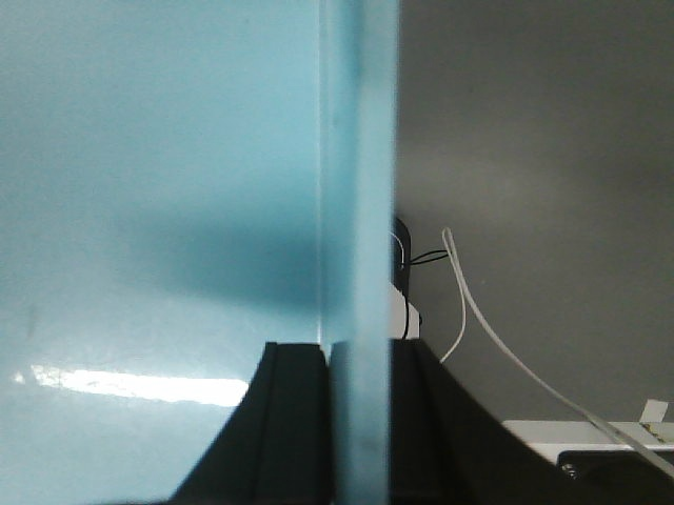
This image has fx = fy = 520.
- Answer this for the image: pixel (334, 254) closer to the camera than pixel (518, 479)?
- no
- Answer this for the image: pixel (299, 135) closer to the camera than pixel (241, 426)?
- no
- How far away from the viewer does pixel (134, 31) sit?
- 15.4 centimetres, roughly.
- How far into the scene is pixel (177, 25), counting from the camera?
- It's 15.5 centimetres away.
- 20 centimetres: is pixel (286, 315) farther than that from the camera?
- no
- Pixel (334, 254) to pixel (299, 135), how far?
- Around 4.5 centimetres, point to point.
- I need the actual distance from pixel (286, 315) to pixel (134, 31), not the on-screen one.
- They're about 9.8 centimetres apart.
